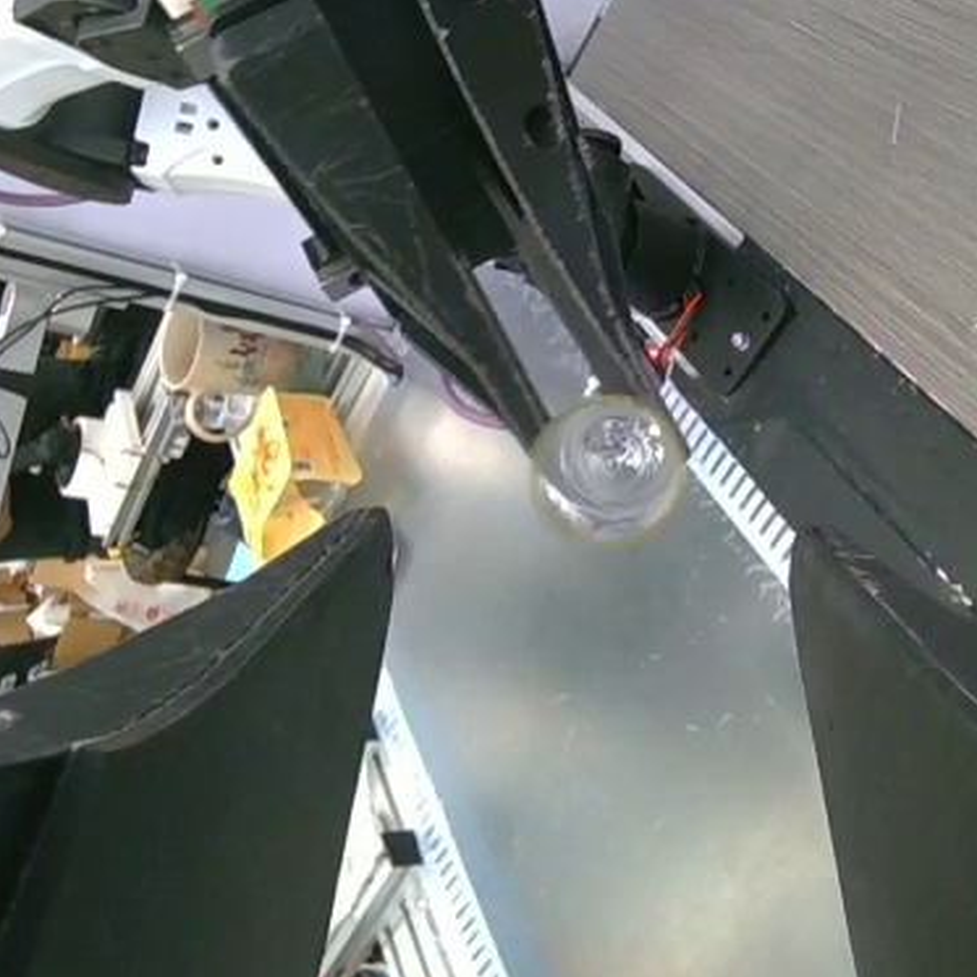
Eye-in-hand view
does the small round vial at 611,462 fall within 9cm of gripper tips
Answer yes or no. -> Yes.
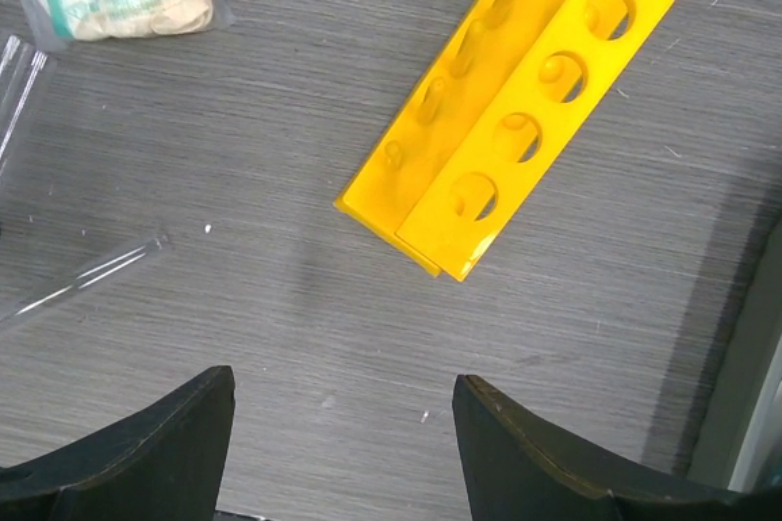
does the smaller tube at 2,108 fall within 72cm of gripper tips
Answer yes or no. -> Yes.
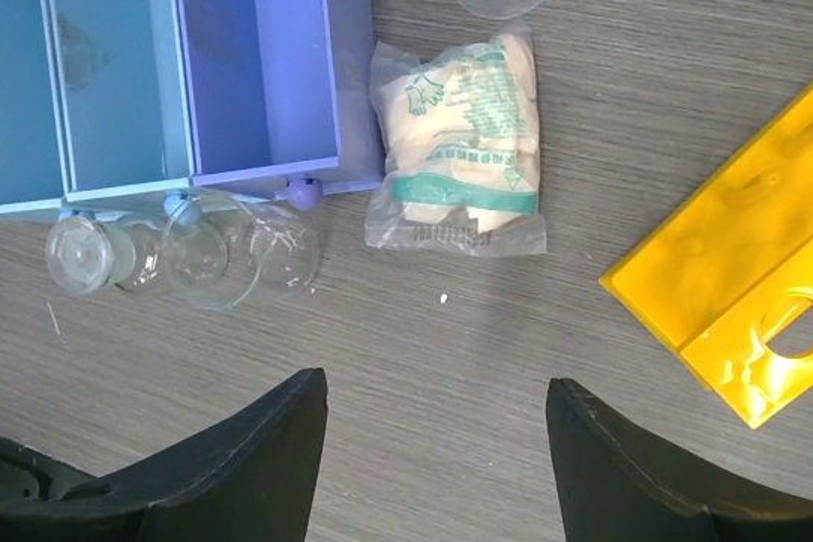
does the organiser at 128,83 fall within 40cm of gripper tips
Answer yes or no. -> Yes.
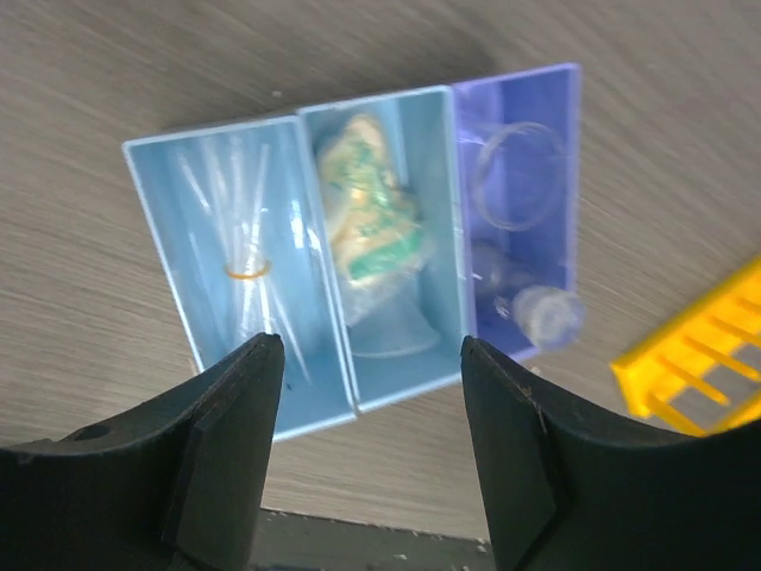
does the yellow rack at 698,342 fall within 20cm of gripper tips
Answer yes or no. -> No.
